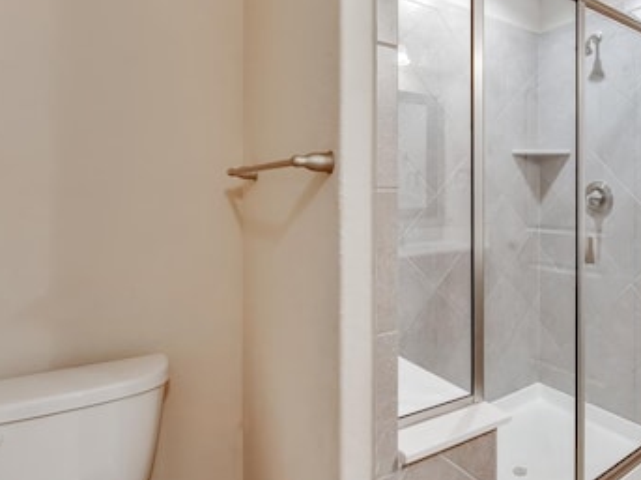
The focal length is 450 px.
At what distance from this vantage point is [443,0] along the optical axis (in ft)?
4.49

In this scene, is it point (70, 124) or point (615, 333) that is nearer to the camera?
point (70, 124)

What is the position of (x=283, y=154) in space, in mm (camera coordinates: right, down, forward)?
(-83, -231, 1186)

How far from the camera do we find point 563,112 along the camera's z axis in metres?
1.77

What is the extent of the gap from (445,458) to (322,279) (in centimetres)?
51

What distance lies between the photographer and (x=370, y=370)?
92cm

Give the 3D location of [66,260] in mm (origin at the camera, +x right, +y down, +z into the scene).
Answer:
(-680, 40, 1431)

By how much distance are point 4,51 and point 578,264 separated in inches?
77.8

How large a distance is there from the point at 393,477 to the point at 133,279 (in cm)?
96

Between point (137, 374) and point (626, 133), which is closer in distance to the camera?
point (137, 374)

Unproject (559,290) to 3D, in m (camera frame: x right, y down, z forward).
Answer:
(1.12, 0.23, 1.92)

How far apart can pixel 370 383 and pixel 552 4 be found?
1.59 metres

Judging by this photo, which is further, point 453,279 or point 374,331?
point 453,279

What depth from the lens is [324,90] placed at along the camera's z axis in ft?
2.98

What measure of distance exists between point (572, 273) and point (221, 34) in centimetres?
164

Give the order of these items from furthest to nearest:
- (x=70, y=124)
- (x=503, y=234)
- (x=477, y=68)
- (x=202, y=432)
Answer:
(x=503, y=234), (x=202, y=432), (x=70, y=124), (x=477, y=68)

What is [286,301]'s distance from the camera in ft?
3.91

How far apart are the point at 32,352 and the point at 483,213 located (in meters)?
1.29

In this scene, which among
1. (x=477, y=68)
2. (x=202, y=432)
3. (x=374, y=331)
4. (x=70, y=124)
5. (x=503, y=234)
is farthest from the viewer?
(x=503, y=234)

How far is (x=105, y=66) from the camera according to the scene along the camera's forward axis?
1.40 meters

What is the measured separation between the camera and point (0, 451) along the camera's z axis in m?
1.25

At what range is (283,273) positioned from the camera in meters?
1.22

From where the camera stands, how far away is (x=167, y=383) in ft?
5.13
